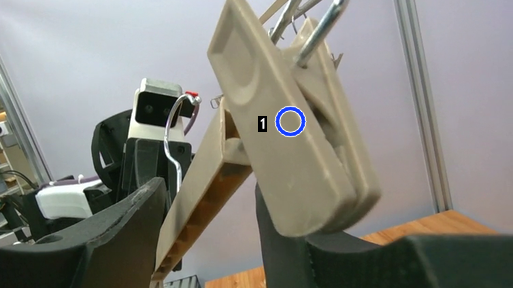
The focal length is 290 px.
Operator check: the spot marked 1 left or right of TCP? Right.
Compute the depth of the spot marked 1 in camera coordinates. About 6.8 cm.
